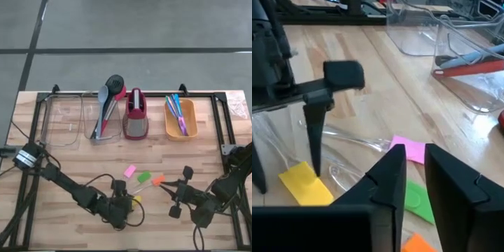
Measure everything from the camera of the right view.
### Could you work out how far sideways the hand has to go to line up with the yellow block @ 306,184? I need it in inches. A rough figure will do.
4 inches to the left.

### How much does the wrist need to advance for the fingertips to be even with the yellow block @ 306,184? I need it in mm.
120 millimeters.

